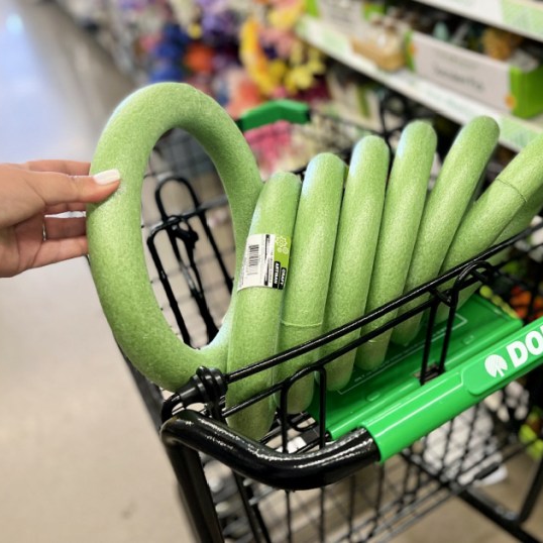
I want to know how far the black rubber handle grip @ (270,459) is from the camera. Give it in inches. 26.1 inches
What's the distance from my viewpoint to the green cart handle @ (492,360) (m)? 0.709 metres
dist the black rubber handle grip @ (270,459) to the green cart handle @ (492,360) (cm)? 18.1 centimetres
